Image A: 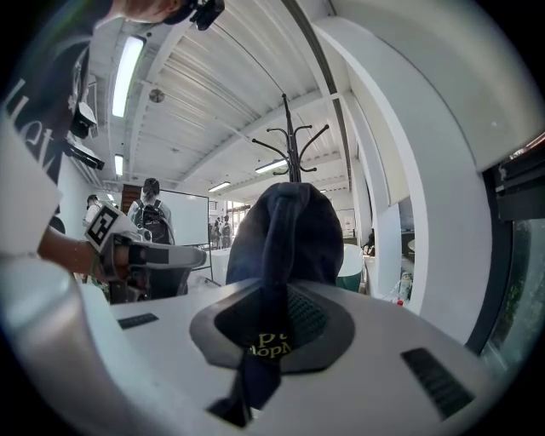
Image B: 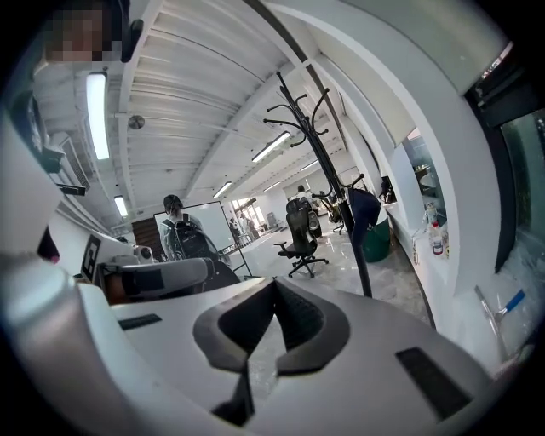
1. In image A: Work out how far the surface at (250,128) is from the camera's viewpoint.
About 2.05 m from the camera.
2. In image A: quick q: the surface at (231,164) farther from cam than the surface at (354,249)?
Yes
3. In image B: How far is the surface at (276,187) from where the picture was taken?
That's 4.26 m.
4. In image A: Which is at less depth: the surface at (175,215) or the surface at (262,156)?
The nearer one is the surface at (175,215).
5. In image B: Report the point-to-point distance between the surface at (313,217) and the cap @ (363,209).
Around 1.53 m.
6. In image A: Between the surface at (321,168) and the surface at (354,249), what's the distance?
Estimated: 2.77 m.
